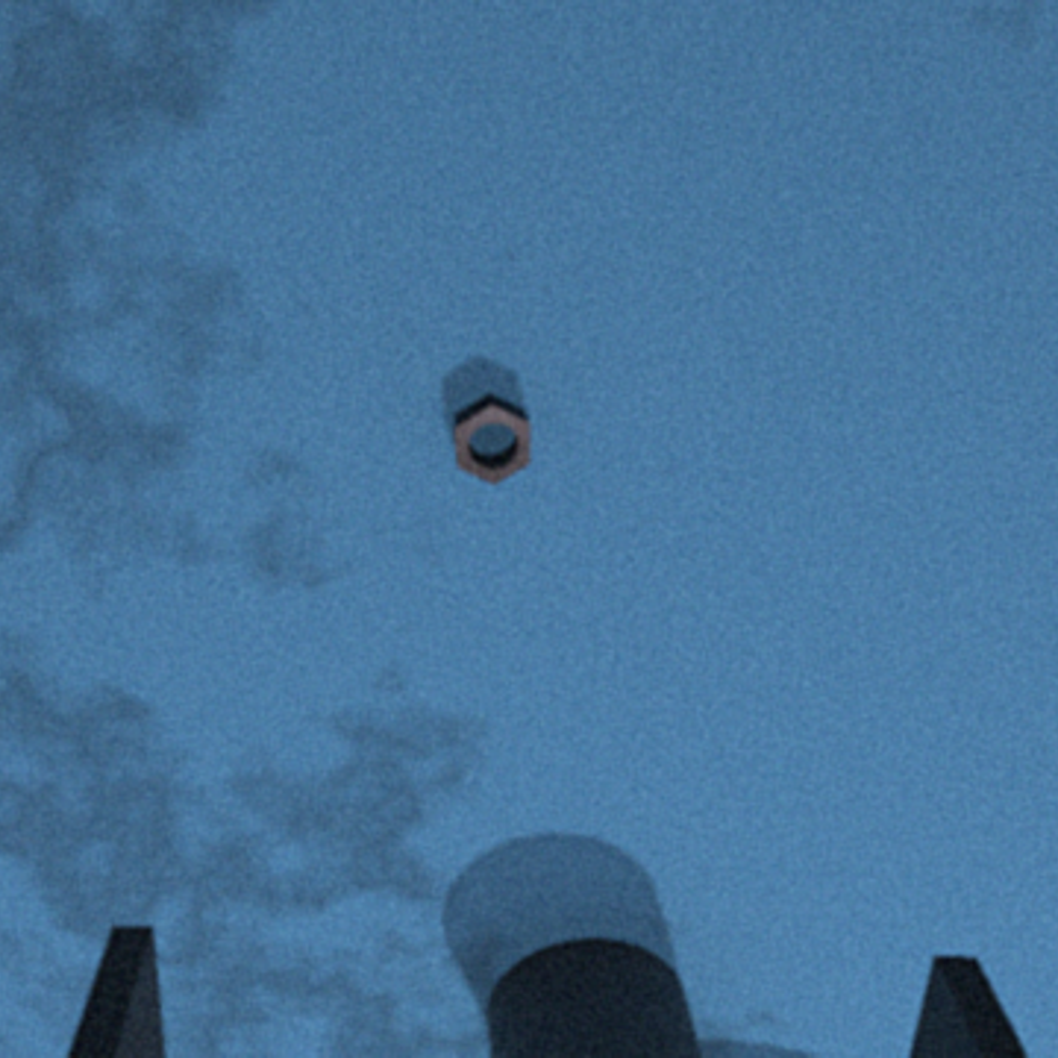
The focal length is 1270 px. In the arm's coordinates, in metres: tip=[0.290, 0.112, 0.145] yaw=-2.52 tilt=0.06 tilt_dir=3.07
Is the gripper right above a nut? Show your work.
Nut: at (504, 459)
Spot straight below the gripper: (464, 482)
Error right in the image: about 0.005 m
Error up in the image: about 0.006 m
Image right, in the arm's axes = (cos(yaw), sin(yaw)) = (cos(-2.52), sin(-2.52)) = (-0.813, -0.582)
Image up, in the arm's axes = (-sin(yaw), cos(yaw)) = (0.582, -0.813)
Move = error right * image right + error up * image up = 0.005 * (-0.813, -0.582) + 0.006 * (0.582, -0.813) = (-0.001, -0.008) m
Target = tip + move = (0.290, 0.112) + (-0.001, -0.008) = (0.289, 0.104) m
Length of the move = sqrt((-0.001)^2 + (-0.008)^2) = 0.008 m
Lined up (within 0.02 m)? 0.008 < 0.02, so yes
